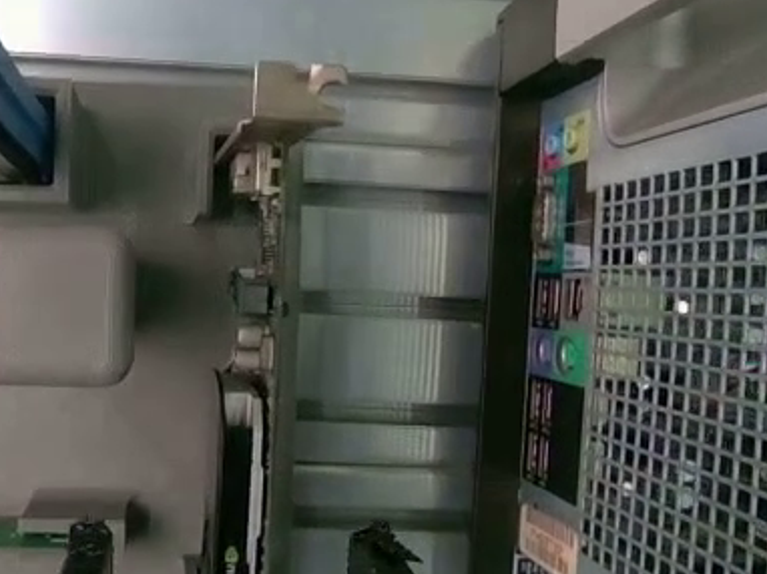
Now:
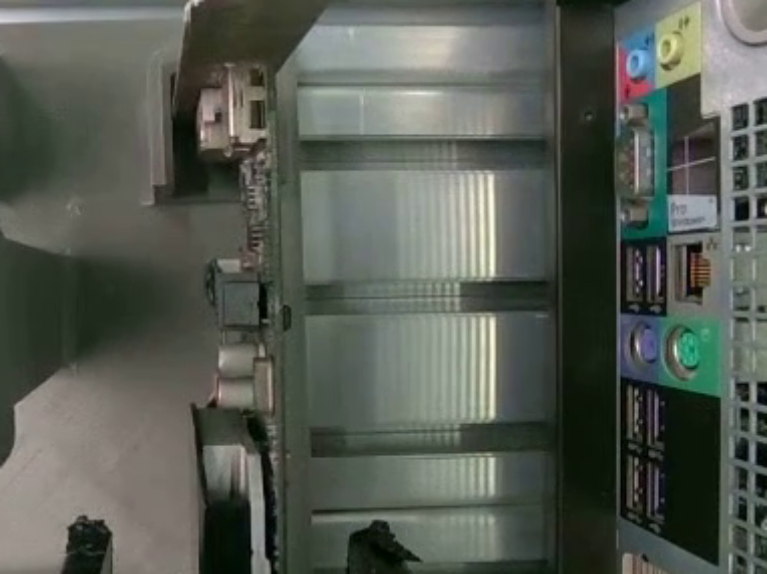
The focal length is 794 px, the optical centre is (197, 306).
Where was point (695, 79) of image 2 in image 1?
[584, 163]
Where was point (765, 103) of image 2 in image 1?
[621, 186]
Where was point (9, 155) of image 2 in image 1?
[88, 179]
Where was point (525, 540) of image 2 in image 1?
[453, 494]
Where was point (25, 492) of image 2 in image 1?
[81, 431]
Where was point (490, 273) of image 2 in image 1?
[440, 291]
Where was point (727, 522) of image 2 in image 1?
[585, 477]
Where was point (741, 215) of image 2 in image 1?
[604, 262]
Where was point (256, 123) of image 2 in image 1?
[273, 182]
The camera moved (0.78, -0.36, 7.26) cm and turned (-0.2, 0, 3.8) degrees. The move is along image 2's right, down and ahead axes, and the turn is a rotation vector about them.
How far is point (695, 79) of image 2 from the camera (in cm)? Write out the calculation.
Same point in image 1: (584, 163)
Lens distortion: too large to triangulate
Estimated depth ≈ 17.3 cm
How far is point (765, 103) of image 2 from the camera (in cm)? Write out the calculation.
Same point in image 1: (621, 186)
Lens distortion: too large to triangulate
Estimated depth ≈ 15.4 cm
